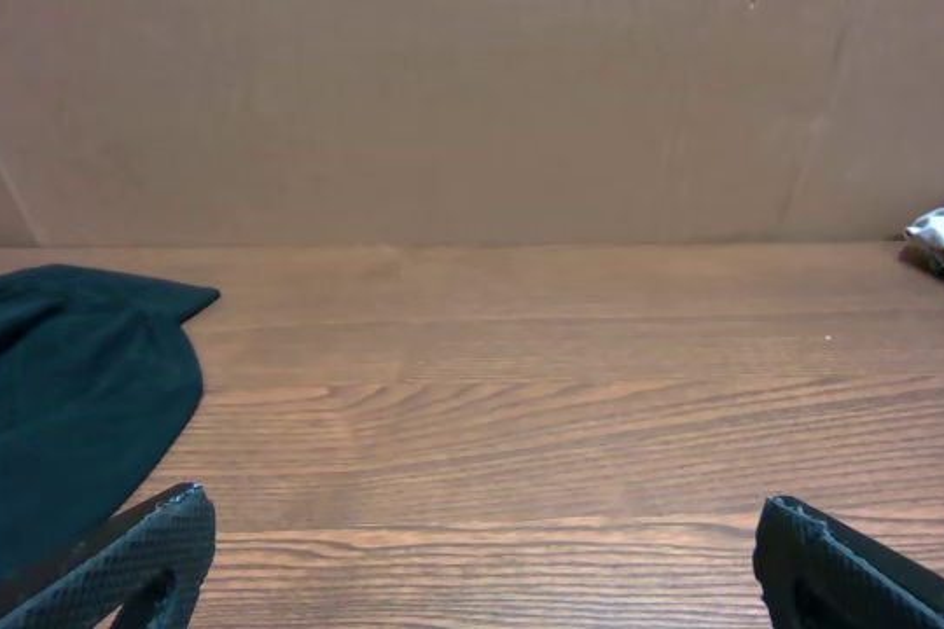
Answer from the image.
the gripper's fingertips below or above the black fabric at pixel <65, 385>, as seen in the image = below
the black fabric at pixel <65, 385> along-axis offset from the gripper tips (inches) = 9.4
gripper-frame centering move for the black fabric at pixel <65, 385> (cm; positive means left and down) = [+27.7, +13.0]
